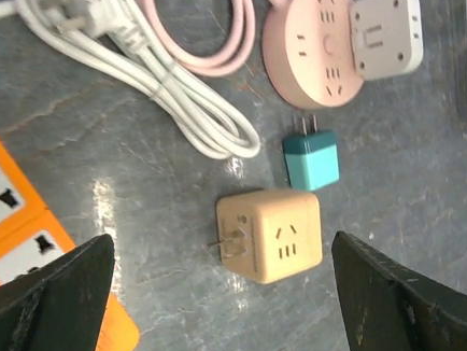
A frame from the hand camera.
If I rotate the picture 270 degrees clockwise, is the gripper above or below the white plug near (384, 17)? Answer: Below.
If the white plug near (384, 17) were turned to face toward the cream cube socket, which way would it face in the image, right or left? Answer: Left.
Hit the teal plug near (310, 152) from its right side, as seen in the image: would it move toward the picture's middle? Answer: Yes.
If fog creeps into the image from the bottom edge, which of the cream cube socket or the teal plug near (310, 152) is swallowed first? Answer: The cream cube socket.
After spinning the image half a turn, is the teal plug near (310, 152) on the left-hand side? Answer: Yes.
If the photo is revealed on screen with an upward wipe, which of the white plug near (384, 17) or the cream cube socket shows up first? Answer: The cream cube socket.
